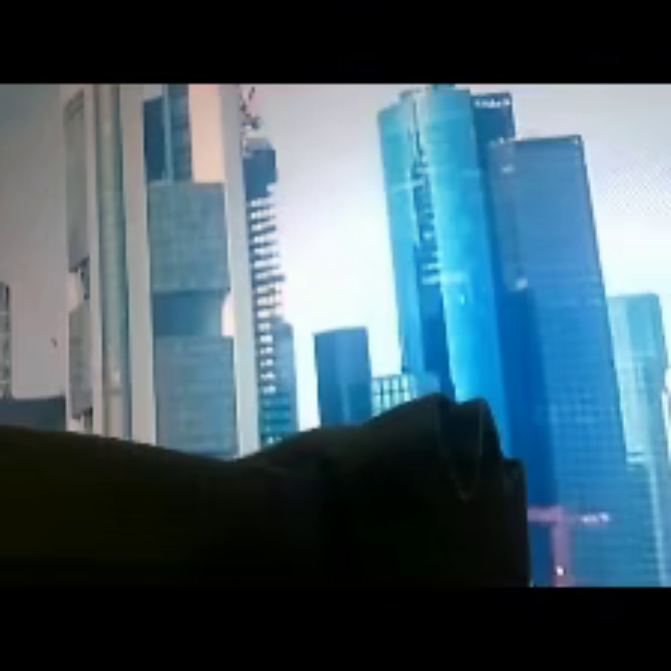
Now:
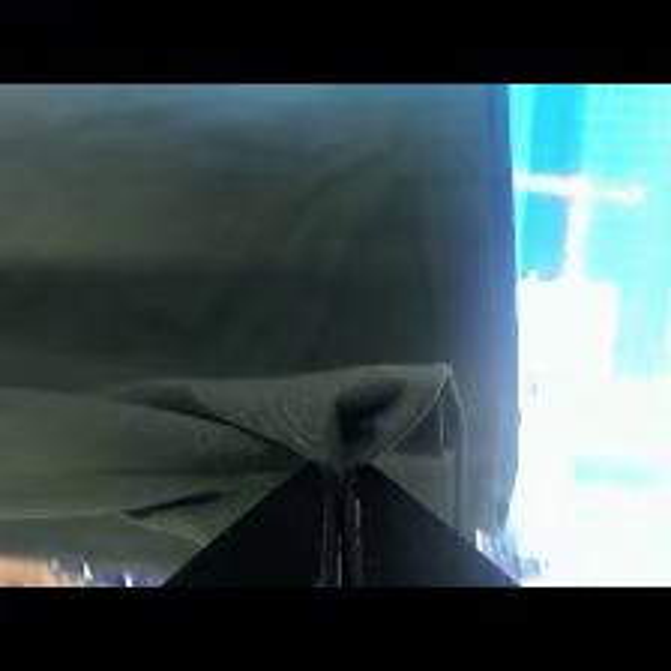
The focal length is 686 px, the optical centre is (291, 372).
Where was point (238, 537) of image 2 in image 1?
on the gripper
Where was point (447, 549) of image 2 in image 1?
on the gripper
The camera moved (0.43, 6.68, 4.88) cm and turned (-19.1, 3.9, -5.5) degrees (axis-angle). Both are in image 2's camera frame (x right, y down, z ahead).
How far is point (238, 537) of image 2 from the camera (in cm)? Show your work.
In image 1: it moves with the camera, so can't triangulate
Depth ~ 11.4 cm
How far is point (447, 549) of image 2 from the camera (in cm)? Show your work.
In image 1: it moves with the camera, so can't triangulate
Depth ~ 11.0 cm
